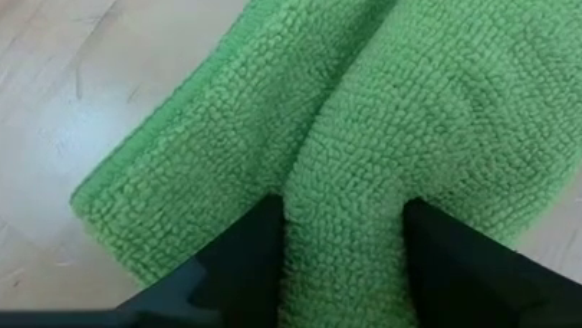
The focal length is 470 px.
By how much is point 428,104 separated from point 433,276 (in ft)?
0.109

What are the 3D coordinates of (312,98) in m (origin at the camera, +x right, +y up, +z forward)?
(0.005, 0.014, 0.101)

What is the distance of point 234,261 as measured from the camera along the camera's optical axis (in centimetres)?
7.4

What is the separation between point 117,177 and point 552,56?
9.2cm

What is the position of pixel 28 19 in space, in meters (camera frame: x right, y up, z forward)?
(-0.056, 0.031, 0.097)

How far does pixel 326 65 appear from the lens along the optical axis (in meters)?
0.101

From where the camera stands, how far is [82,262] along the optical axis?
0.096 m

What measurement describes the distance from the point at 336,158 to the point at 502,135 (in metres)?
0.034

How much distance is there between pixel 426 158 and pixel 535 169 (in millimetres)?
24

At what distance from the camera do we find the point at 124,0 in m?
0.100

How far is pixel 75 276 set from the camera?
0.096 metres

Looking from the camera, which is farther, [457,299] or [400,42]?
[400,42]

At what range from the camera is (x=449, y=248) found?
3.08 inches

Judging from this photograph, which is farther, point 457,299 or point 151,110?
point 151,110

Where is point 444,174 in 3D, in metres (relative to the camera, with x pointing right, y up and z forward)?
(0.031, -0.002, 0.095)

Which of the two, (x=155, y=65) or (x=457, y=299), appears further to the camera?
(x=155, y=65)

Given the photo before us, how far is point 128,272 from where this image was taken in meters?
0.096

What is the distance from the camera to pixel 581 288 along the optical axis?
64 mm

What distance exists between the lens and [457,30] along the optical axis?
94 millimetres

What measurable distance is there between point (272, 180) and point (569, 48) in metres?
0.069

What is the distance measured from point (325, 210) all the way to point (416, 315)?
0.093ft
